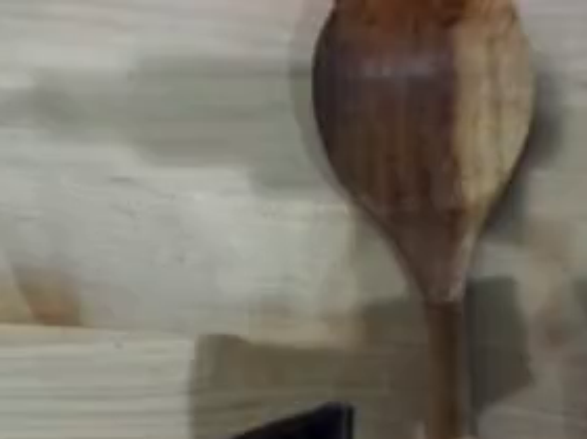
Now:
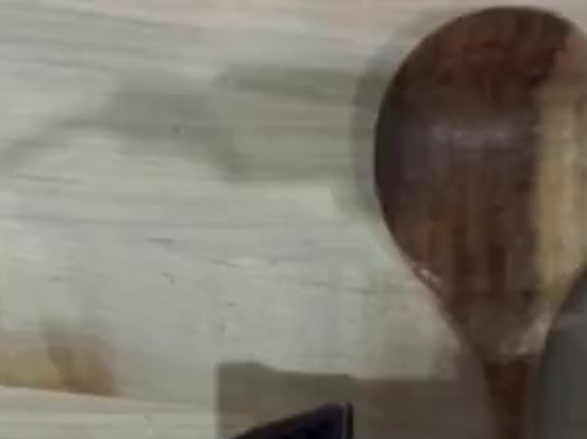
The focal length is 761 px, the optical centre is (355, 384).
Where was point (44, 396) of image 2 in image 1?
[18, 330]
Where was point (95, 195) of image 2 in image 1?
[54, 139]
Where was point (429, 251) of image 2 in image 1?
[366, 179]
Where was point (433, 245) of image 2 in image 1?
[369, 173]
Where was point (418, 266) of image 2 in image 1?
[357, 192]
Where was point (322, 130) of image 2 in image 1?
[262, 72]
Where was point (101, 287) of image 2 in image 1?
[65, 225]
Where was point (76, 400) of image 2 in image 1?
[48, 332]
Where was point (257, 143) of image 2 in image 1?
[204, 85]
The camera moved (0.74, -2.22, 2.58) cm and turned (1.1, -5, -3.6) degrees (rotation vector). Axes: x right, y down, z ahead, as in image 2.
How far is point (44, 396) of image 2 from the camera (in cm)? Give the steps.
In image 1: (18, 330)
Lens distortion: small
Without the rotation = (18, 330) rotated by (-1.1, 5, 3.6) degrees = (98, 328)
Disparity in y = 328 − 396 = -68 px
Pixels from centre = 328 − 384 = -56 px
Depth = (focal length × move down − pixels from centre × move ahead) ÷ disparity = (761 × (-2.22) − (-56) × 2.58) ÷ (-68) = (-1689.42 − (-144.48)) ÷ (-68) = -1544.94 ÷ (-68) = 22.7 cm
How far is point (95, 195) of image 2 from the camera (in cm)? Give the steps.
In image 1: (54, 139)
Lens distortion: small
Without the rotation = (54, 139) rotated by (-1.1, 5, 3.6) degrees = (145, 146)
Disparity in x = 145 − 95 = 50 px
Pixels from centre = 145 − 355 = -210 px
Depth = (focal length × move right − pixels from centre × move ahead) ÷ disparity = (761 × 0.74 − (-210) × 2.58) ÷ 50 = (563.14 − (-541.8)) ÷ 50 = 1104.94 ÷ 50 = 22.1 cm
